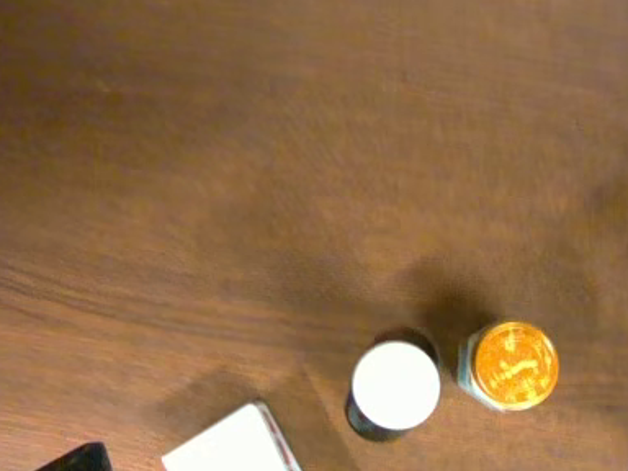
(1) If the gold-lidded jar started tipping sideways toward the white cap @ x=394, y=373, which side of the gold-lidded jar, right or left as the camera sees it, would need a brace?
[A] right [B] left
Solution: B
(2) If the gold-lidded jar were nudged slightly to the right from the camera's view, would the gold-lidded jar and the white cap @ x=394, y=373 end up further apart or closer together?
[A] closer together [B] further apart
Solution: B
